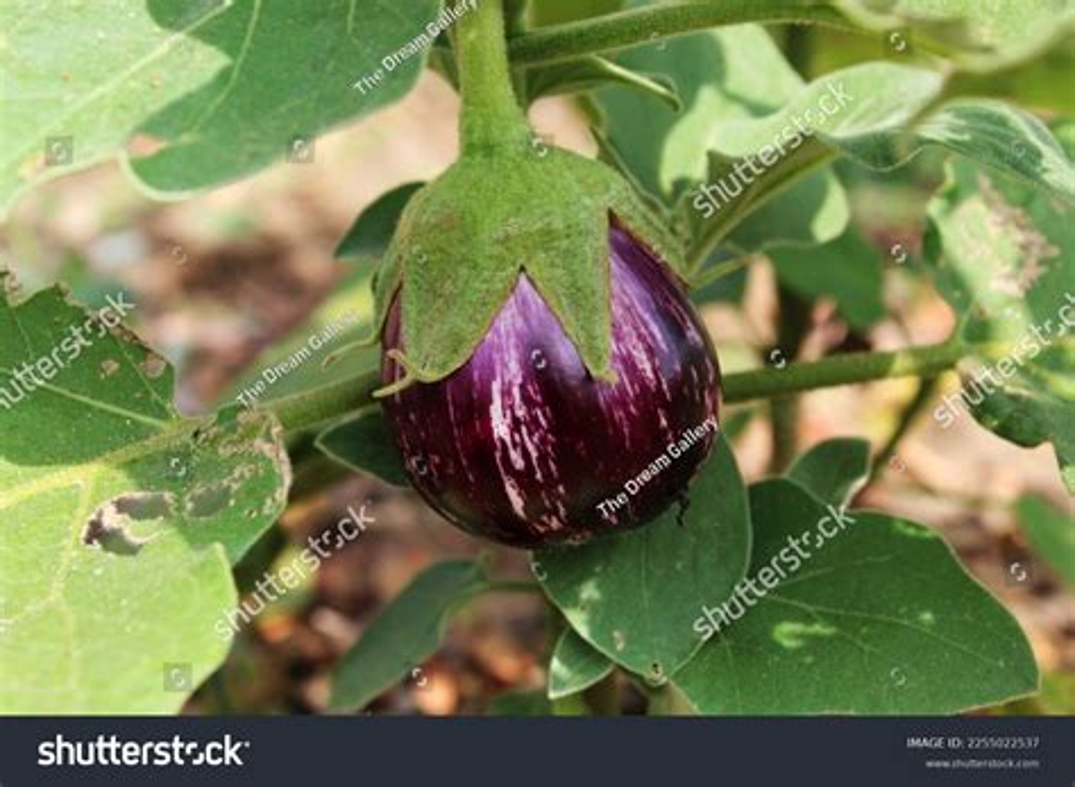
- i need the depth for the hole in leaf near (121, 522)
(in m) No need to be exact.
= 0.58
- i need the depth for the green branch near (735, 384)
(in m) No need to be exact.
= 0.65
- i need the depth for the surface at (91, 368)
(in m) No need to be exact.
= 0.60
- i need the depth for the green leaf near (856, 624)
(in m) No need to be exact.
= 0.63
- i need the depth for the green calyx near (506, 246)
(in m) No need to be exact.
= 0.55
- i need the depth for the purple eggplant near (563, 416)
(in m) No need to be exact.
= 0.55
